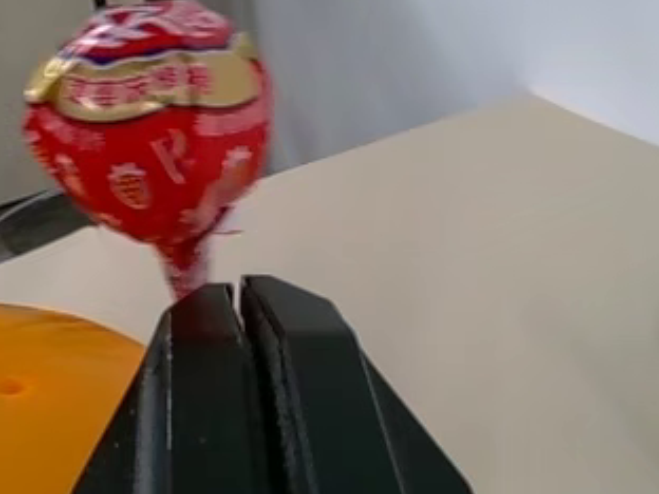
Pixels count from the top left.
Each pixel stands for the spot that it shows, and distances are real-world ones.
distance from the spot at (x=317, y=446) to the spot at (x=110, y=127) is roughly 5.5 cm
Of the spot at (x=581, y=366) and the spot at (x=317, y=446), the one in front from the camera's view is the spot at (x=317, y=446).
From the lens, the spot at (x=239, y=169) is about 10.8 cm away.
The spot at (x=110, y=127) is at a depth of 10.3 cm.
Out of the spot at (x=227, y=180) and the spot at (x=632, y=400), the one further from the camera is the spot at (x=632, y=400).
